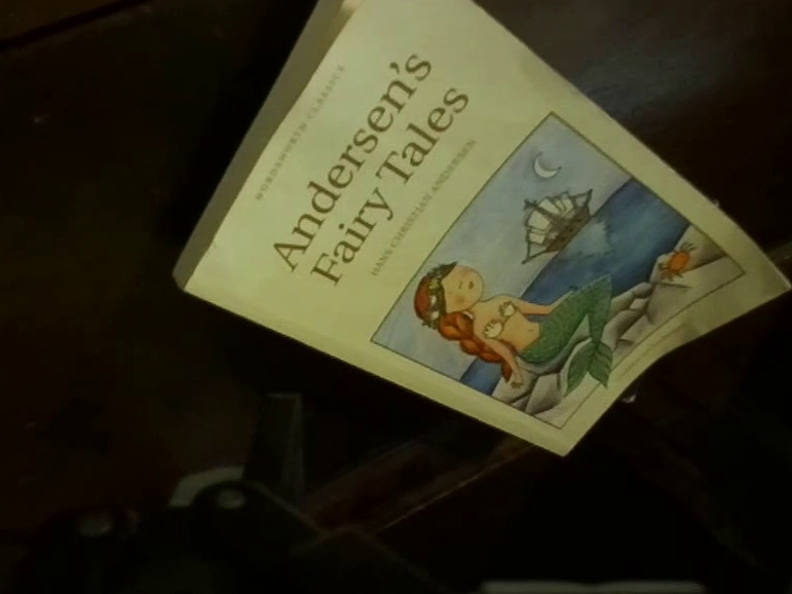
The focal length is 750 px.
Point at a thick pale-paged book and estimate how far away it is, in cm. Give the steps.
Location: (452, 231)
Edge pixels: (418, 392), (580, 94)
Apparent size = √((580 − 418)² + (392 − 94)²) = 339 px
Physical size ≈ 12.3 cm
Depth = focal length × physical size / apparent size = 750 × 12.3 / 339 = 27.2 cm
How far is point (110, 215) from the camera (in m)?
0.276
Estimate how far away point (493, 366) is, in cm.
30.3
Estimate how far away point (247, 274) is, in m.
0.249
